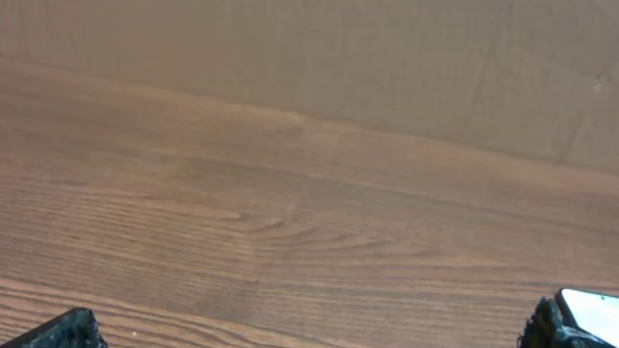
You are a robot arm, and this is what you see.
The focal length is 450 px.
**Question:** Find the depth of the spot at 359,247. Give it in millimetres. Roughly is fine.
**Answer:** 390 mm

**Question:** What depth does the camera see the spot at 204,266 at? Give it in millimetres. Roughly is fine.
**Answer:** 342 mm

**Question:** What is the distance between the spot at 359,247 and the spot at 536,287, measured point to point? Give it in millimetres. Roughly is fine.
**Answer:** 155 mm

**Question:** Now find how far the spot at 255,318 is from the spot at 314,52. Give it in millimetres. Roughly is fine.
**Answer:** 387 mm

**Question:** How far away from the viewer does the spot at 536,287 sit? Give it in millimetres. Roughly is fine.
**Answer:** 376 mm

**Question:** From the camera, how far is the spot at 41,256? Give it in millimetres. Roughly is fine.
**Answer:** 326 mm

